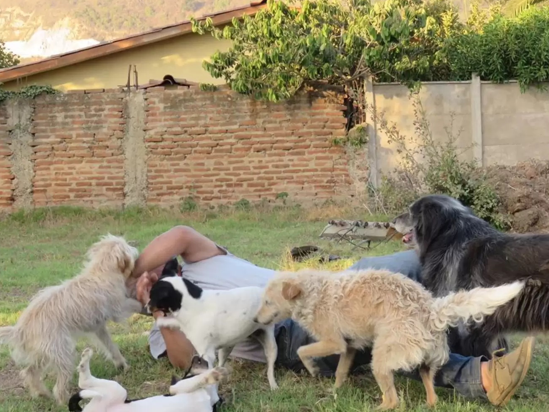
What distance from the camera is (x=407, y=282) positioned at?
152 inches

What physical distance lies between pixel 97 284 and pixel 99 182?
9.13 metres

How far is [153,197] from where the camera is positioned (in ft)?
43.4

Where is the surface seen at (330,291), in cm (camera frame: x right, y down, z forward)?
(35, 54, 400)

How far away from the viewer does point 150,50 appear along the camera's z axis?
16220mm

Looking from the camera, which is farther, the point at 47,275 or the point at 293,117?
the point at 293,117

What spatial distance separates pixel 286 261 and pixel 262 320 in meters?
3.38

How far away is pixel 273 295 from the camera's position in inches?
161

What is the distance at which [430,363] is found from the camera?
3733 mm

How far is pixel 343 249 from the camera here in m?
9.06

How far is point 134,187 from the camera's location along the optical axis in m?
13.3

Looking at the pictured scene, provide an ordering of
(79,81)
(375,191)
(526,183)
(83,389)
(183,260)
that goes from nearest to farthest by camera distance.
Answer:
(83,389) < (183,260) < (526,183) < (375,191) < (79,81)

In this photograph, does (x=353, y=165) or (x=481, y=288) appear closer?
(x=481, y=288)

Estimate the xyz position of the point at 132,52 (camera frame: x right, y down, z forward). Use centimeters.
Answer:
(-359, -389, 1621)

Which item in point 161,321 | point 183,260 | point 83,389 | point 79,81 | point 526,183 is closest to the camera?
point 83,389

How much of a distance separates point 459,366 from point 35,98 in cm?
1161

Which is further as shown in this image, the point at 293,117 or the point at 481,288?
the point at 293,117

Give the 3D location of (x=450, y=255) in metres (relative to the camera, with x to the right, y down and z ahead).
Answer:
(1.28, 0.36, 4.54)

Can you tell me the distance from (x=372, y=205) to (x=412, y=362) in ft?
29.7

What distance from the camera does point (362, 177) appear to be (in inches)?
505

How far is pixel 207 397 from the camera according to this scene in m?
3.61

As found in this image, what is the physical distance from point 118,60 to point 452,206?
13093 millimetres

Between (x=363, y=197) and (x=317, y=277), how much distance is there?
875 centimetres
